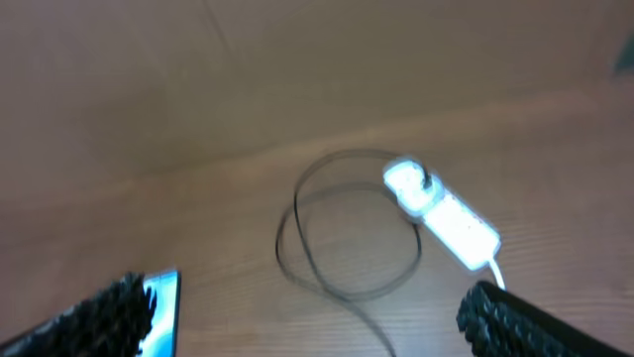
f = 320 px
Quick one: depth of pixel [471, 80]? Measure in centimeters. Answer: about 61.9 cm
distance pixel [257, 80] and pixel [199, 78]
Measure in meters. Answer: about 0.108 m
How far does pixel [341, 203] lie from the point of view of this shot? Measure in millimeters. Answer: about 592 mm
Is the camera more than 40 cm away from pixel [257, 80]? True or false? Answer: true
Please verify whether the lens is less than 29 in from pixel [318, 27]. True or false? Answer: true
